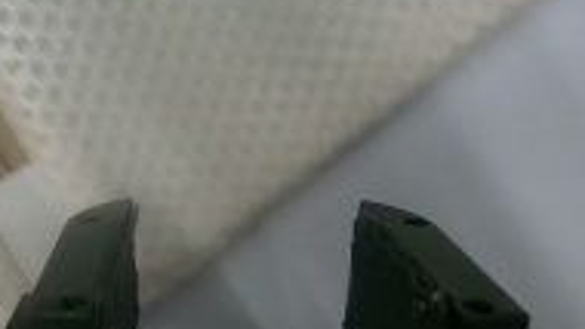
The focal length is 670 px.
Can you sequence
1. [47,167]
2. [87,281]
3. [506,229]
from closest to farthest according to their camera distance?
[87,281]
[47,167]
[506,229]

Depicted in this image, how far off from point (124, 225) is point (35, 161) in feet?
0.132

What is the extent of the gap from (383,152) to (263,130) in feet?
0.081

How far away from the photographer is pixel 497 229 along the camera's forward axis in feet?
0.462

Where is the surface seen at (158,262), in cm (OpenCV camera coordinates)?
(-2.5, 1.8, 12.2)

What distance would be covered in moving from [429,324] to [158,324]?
6.0 centimetres

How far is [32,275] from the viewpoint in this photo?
0.382 ft

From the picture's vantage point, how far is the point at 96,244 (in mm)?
84

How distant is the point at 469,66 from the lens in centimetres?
14.5

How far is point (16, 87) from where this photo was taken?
121mm

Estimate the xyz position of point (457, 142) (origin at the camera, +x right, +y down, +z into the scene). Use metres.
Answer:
(0.032, -0.004, 0.142)

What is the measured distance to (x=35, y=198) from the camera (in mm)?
119

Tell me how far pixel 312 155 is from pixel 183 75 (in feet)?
0.097

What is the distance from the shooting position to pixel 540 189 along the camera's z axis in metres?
0.144

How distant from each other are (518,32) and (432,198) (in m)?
0.039

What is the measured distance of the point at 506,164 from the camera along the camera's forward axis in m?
0.143

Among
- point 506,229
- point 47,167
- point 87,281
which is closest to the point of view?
point 87,281

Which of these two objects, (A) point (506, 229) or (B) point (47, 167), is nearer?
(B) point (47, 167)

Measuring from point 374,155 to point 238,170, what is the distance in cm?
2.8

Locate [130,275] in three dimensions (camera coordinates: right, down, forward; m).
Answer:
(-0.022, 0.015, 0.090)

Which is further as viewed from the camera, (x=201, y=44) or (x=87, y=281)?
(x=201, y=44)

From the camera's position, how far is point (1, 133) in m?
0.120

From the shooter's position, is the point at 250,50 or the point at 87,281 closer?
the point at 87,281
